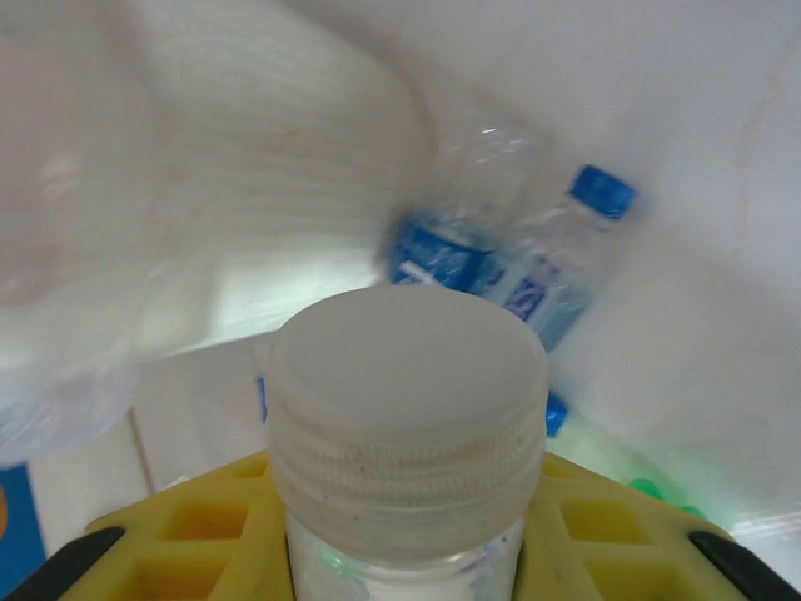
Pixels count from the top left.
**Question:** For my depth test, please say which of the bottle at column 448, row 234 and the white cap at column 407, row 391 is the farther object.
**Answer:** The bottle is further away.

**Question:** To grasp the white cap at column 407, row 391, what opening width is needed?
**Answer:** Probably around 0.038 meters.

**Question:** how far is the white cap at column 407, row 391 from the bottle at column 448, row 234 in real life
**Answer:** Straight line: 0.240 meters.

